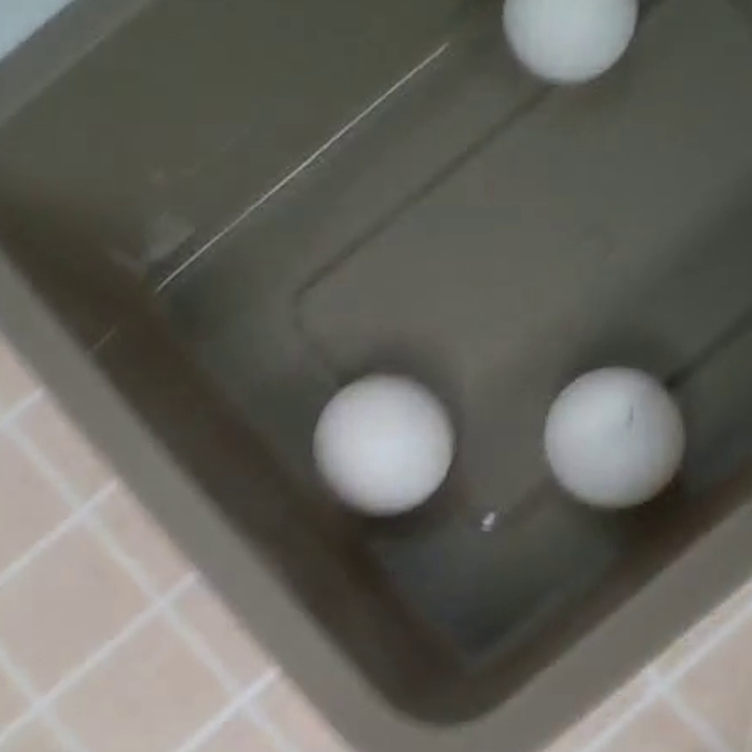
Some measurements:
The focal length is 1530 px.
The ball @ [386, 421] has a width of 3.9 cm.
